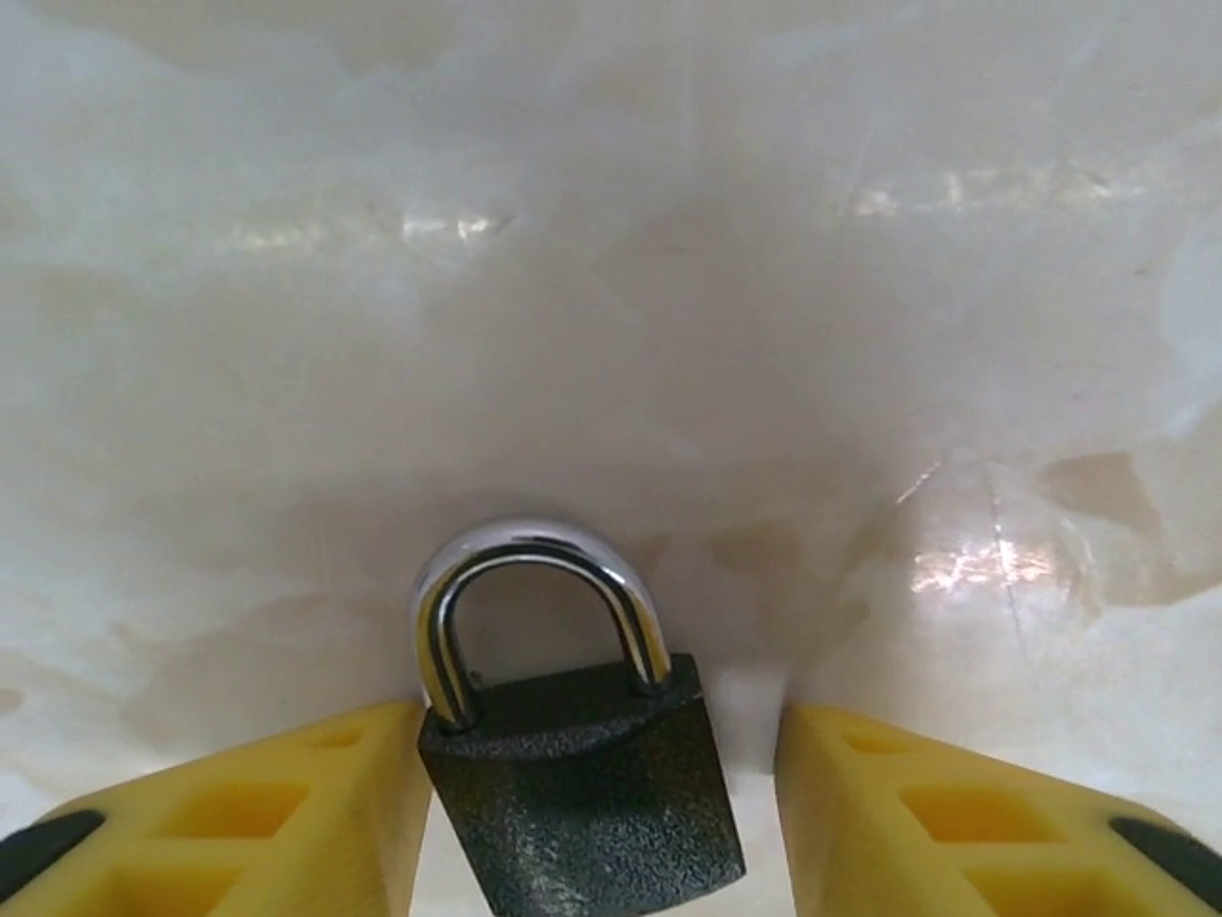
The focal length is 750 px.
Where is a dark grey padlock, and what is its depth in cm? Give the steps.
Pixel: (579, 782)
Endpoints: (420, 755), (700, 685)
Apparent size = √((700 − 420)² + (755 − 685)²) = 289 px
True size ≈ 3.1 cm
Depth = focal length × true size / apparent size = 750 × 3.1 / 289 = 8.0 cm
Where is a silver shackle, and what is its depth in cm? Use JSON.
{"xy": [503, 543], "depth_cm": 7.9}
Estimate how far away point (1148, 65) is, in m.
0.064
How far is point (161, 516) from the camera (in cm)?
8.2
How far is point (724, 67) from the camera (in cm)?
6.5
